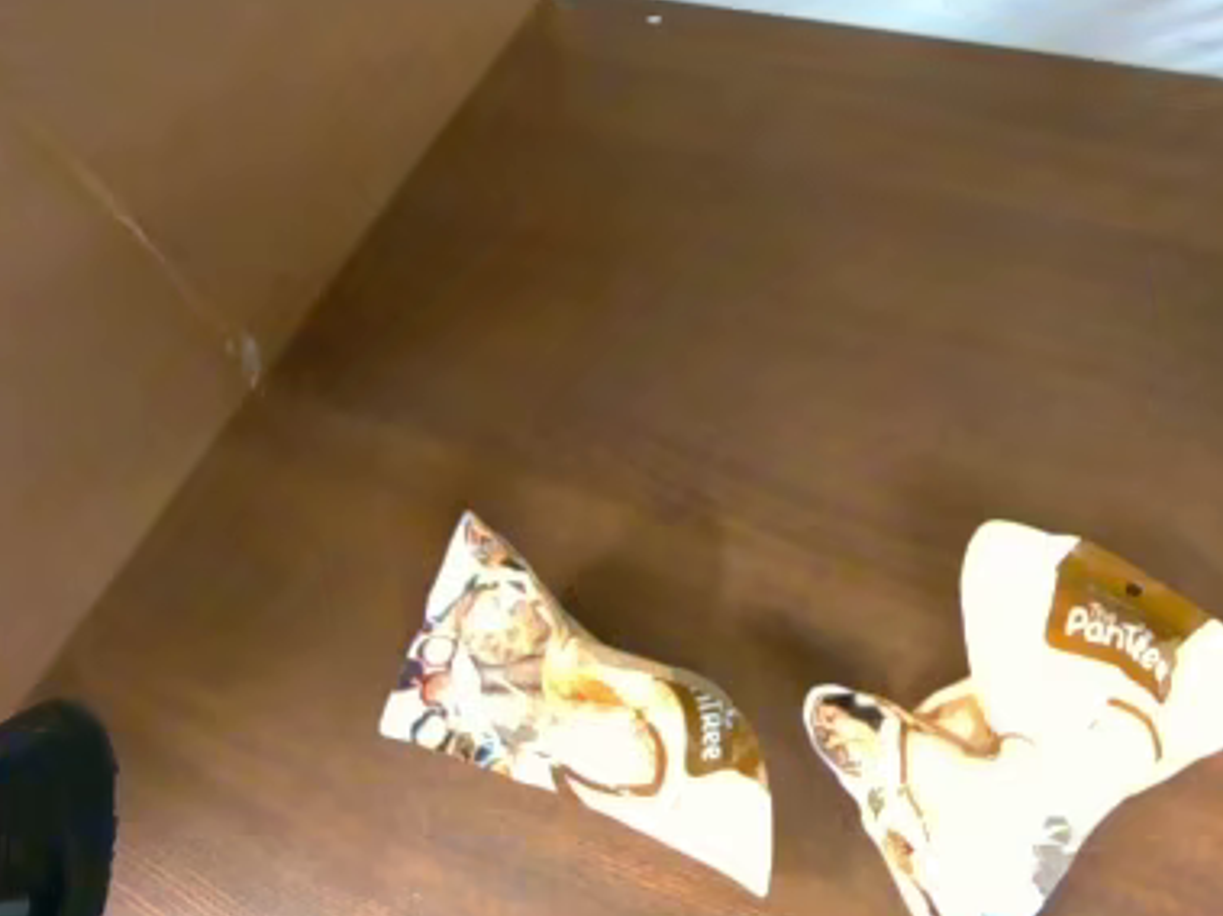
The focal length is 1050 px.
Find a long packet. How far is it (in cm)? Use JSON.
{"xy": [572, 717], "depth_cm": 48.9}
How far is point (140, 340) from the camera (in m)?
0.61
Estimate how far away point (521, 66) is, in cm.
83.3
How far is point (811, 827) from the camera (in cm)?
48.9
